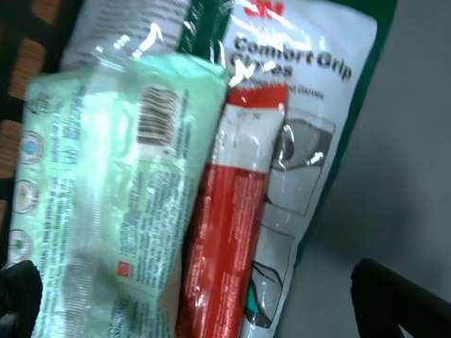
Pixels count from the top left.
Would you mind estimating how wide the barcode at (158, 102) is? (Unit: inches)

Just about 0.5 inches.

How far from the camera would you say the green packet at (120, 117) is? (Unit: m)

Close to 0.111 meters.

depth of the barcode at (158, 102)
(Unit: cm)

Somewhere near 11.2 centimeters.

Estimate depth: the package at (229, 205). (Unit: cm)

The camera is 11.4 centimeters from the package at (229, 205).

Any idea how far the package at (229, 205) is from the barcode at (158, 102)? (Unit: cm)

I get 4.6 centimeters.

